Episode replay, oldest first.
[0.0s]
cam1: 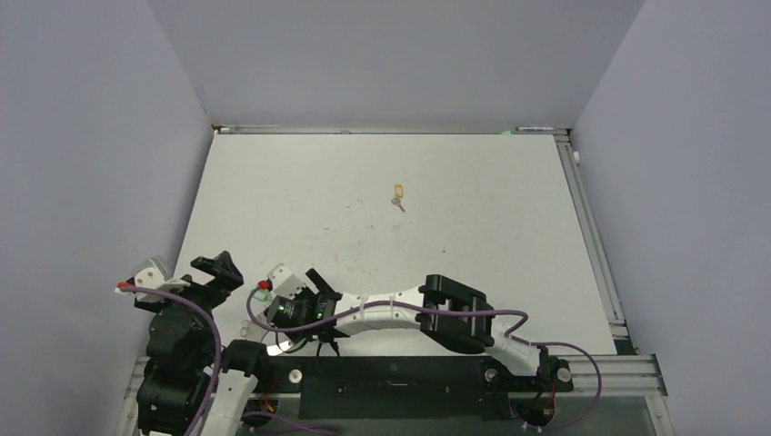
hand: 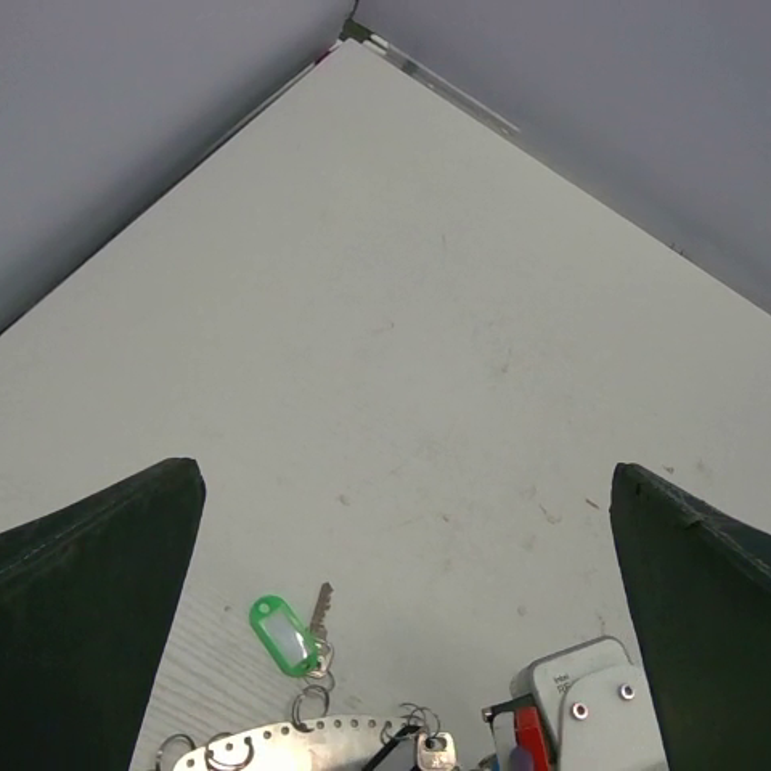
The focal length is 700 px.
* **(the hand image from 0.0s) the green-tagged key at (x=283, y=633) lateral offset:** left: 76 mm
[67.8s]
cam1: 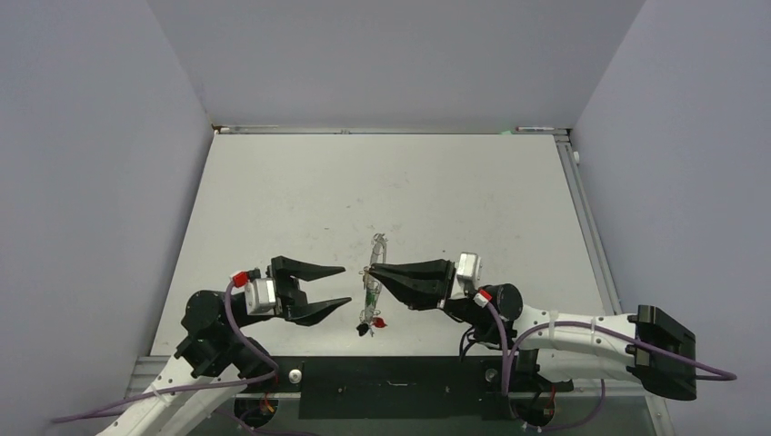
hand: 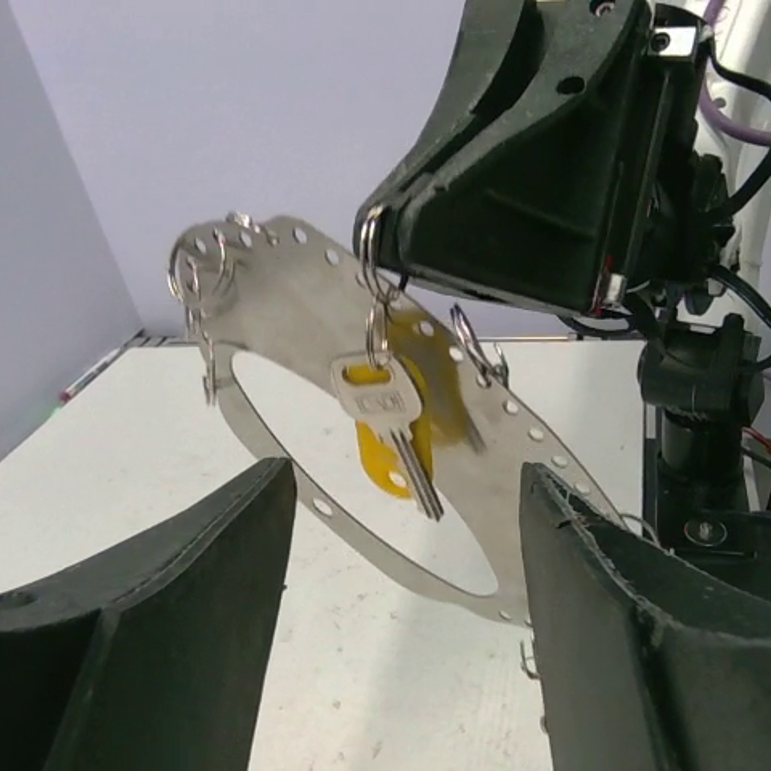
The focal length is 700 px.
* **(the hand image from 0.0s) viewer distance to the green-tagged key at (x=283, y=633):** 388 mm
